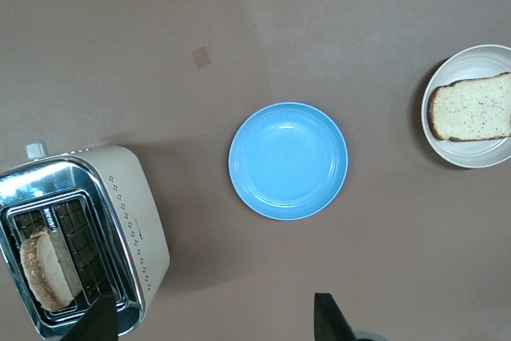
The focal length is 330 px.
- Could you check if the blue plate at (288, 160) is to the left or right of the toaster in this image?
- Right
- Down or up in the image: which way moves the gripper away from the blue plate at (288, 160)?
- Down
- Does 8 inches of forward motion overshoot the blue plate at (288, 160), in terms of where the gripper's fingertips end up? (Y/N)
- N
